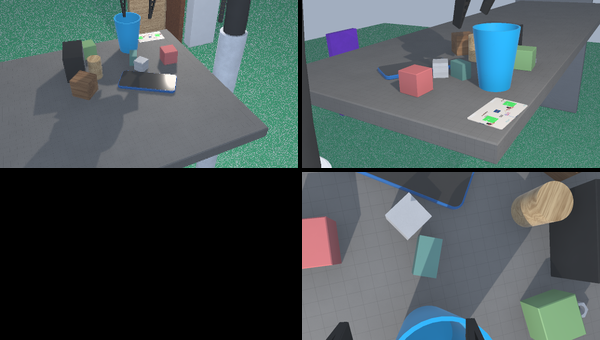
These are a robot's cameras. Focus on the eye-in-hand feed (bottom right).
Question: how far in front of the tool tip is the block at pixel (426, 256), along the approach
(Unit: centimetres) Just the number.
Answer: 9.6

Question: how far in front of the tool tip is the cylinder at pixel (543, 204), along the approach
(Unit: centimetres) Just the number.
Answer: 11.0

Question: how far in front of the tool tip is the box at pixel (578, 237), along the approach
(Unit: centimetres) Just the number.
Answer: 10.7

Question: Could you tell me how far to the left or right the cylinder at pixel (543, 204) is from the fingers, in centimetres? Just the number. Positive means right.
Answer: +10.7

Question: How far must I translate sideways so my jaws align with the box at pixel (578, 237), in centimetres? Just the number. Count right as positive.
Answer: +14.3

